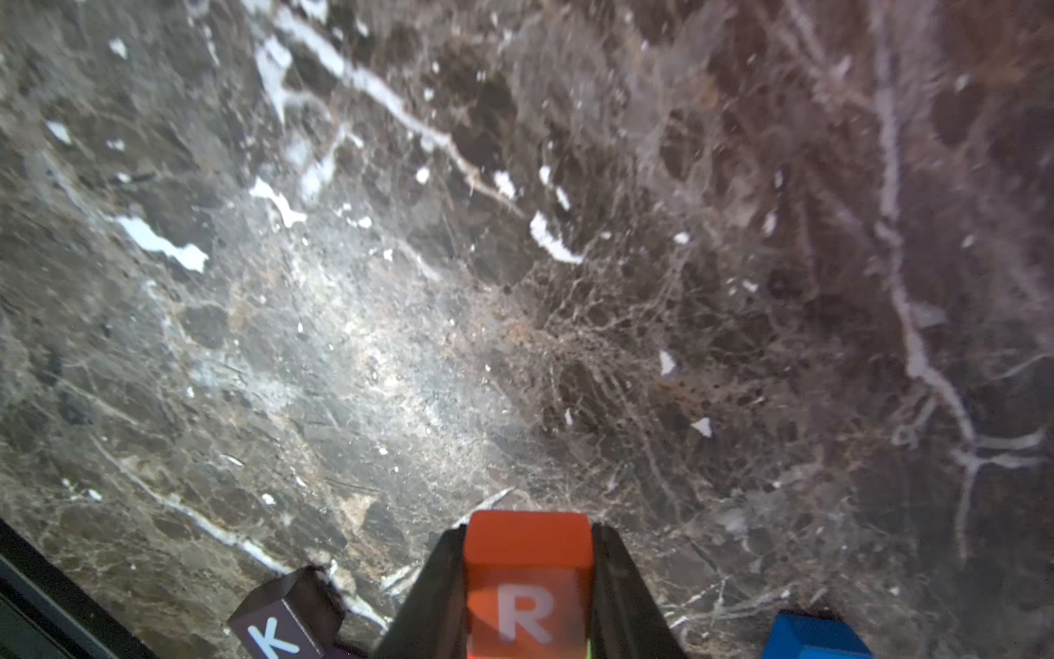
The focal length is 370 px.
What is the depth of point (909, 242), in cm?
12.4
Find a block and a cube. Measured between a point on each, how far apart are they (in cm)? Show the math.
Block: pixel (528, 552), depth ≈ 7.8 cm
Cube: pixel (803, 637), depth ≈ 14.5 cm
Difference in the image plane ≈ 12.9 cm
Depth difference = 14.5 - 7.8 = 6.7 cm
Total distance = √(difference in the image plane² + depth difference²) = √(12.9² + 6.7²) = 14.5 cm
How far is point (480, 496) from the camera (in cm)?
14.6
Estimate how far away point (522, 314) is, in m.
0.131
